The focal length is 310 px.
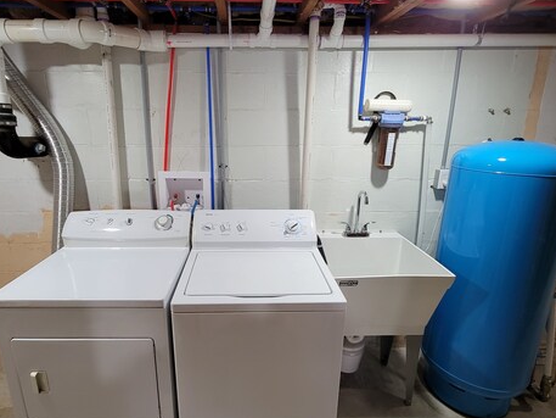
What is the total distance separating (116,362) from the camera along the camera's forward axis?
1.12 meters

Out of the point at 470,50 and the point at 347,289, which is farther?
the point at 470,50

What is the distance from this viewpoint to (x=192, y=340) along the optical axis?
3.63 feet

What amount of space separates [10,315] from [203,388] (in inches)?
29.9

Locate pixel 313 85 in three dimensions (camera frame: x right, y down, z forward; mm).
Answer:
(189, -685, 1725)

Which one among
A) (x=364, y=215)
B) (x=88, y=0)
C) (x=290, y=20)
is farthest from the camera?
(x=364, y=215)

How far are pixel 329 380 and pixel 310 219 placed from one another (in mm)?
762

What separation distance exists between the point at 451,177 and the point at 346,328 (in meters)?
0.97

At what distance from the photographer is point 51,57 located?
5.38 ft

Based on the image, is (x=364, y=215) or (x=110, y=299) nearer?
(x=110, y=299)

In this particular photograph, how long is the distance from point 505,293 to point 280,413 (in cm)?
122

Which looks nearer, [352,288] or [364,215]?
[352,288]

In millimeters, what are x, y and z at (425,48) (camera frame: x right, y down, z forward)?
(834, -922, 1827)

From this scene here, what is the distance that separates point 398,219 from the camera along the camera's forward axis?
210cm

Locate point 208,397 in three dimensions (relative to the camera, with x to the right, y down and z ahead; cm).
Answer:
(-27, 73, 118)

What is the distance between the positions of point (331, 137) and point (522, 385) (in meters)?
1.68

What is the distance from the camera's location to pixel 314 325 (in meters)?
1.14

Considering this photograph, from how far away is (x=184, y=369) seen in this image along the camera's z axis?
1136mm

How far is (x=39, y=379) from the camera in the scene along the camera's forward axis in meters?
1.12

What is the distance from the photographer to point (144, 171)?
1.85 meters

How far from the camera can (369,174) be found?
2001 millimetres

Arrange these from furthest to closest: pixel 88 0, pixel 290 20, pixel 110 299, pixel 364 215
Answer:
pixel 364 215 > pixel 290 20 > pixel 88 0 > pixel 110 299

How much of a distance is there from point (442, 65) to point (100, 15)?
1.93 m
